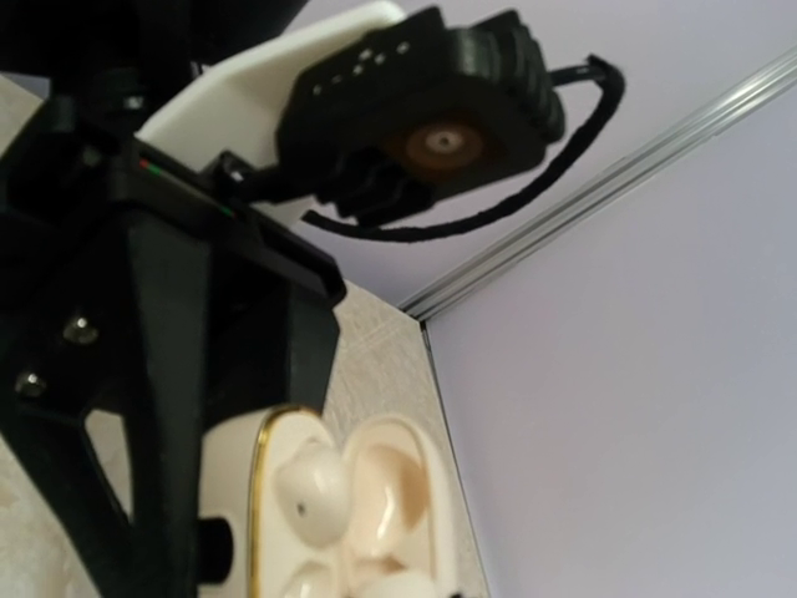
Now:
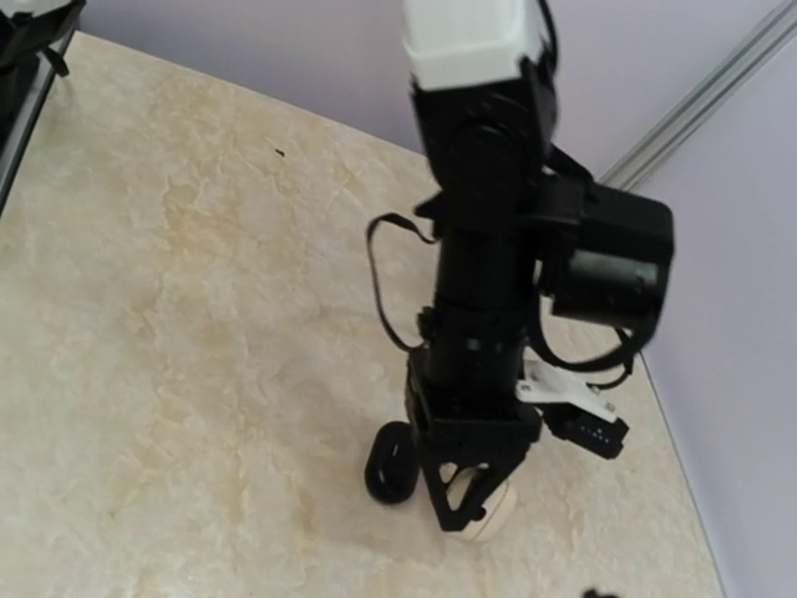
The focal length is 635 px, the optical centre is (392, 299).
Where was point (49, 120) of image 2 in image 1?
out of view
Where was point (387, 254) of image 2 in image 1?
hidden
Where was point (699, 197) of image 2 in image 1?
[528, 316]
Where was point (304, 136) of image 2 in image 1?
hidden
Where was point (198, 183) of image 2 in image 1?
hidden
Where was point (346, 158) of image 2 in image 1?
hidden
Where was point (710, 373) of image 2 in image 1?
[517, 483]
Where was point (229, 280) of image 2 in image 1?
hidden
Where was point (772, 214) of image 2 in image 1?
[594, 345]
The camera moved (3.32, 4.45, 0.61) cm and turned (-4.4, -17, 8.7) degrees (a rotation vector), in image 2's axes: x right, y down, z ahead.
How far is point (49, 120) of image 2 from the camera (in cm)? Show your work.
Same point in image 1: out of view, so can't triangulate
Depth by eye: about 48.2 cm
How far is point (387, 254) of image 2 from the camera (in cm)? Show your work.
Same point in image 1: hidden, so can't triangulate
Depth by eye: about 61.4 cm
